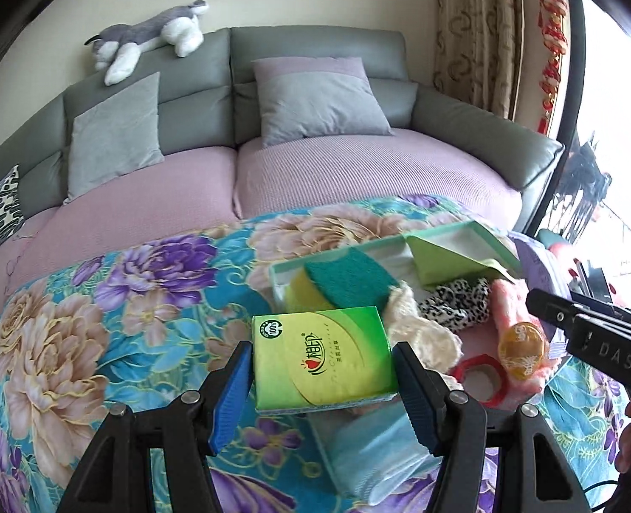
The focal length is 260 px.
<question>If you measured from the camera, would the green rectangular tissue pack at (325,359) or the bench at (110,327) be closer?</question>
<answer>green rectangular tissue pack</answer>
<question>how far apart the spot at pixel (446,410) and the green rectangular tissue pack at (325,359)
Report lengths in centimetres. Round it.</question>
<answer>6</answer>
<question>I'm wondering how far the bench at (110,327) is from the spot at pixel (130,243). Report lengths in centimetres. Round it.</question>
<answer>19</answer>
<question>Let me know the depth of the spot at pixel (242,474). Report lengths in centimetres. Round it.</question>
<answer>14</answer>
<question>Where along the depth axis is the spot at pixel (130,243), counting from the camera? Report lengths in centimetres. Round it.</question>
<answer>38</answer>
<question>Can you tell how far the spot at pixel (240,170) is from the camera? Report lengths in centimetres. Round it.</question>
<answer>64</answer>
